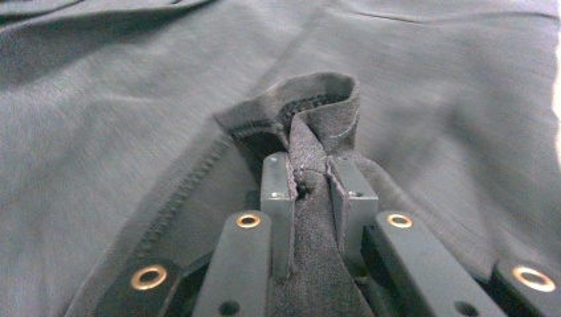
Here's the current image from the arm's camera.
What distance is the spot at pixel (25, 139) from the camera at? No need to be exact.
Roughly 7 inches from the viewpoint.

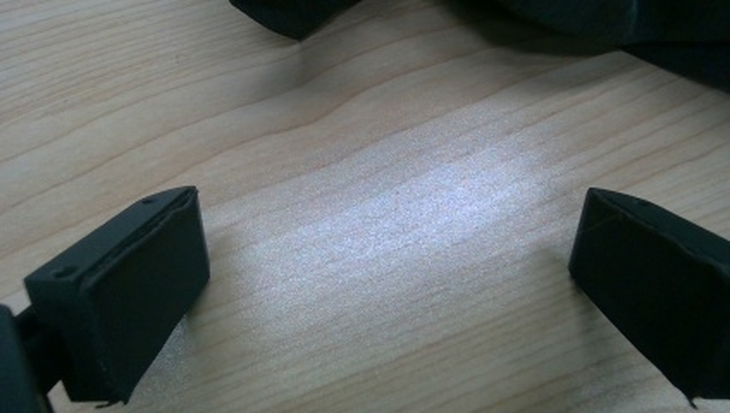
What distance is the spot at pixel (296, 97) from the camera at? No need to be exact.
Roughly 5 inches from the viewpoint.

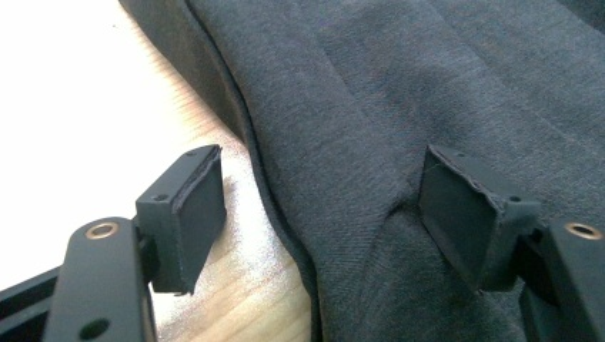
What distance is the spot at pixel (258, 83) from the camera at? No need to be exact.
Roughly 4 inches from the viewpoint.

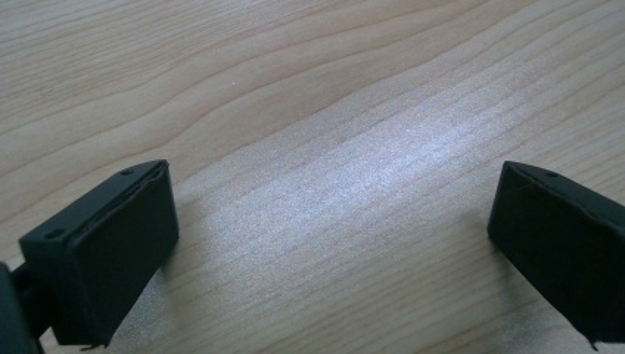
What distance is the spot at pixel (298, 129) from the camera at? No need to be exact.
Roughly 4 inches from the viewpoint.

